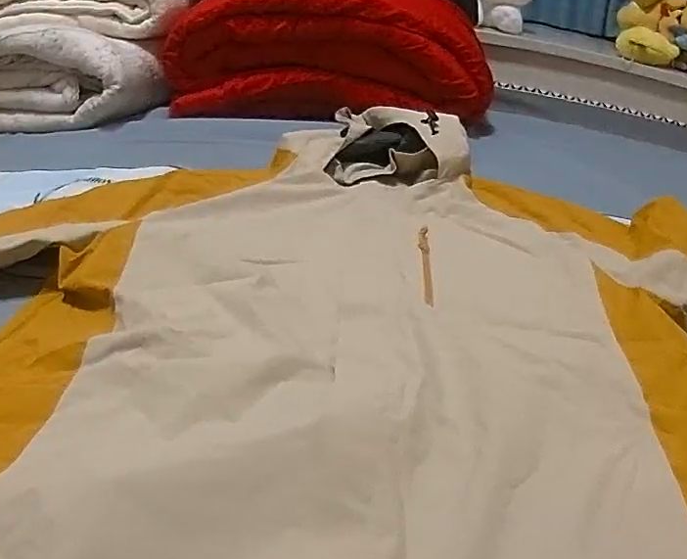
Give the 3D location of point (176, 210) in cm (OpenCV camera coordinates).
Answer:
(-17.4, -7.6, 61.8)

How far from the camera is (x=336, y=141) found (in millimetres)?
758

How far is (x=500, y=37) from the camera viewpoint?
1368mm

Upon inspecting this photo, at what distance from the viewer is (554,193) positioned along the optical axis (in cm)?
80.1

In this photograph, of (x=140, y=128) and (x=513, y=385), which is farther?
(x=140, y=128)

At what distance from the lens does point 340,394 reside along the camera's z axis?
0.40 m

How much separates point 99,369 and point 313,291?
191mm

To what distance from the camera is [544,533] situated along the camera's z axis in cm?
29.8

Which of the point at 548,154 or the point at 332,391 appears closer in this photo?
the point at 332,391

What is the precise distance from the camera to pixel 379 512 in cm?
30.7

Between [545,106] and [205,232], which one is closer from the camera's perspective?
[205,232]

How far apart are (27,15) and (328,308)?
987mm

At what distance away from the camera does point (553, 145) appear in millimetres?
1008

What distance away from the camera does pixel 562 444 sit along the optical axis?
1.181ft

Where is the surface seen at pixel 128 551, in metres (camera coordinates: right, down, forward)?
(-0.116, 0.135, 0.279)

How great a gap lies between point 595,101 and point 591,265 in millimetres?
966

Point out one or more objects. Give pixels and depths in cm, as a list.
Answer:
- jacket (367, 384): 40.5 cm

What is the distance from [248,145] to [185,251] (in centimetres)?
40.0
